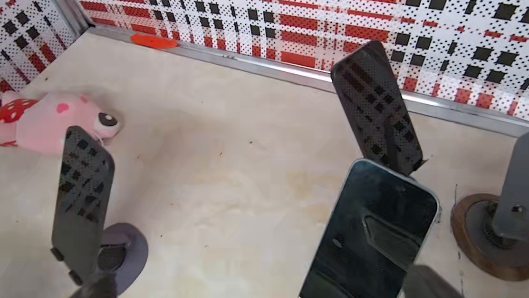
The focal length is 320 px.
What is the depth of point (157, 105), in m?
0.555
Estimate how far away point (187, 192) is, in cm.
44.9
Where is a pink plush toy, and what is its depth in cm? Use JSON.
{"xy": [28, 124], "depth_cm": 44.5}
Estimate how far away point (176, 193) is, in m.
0.450
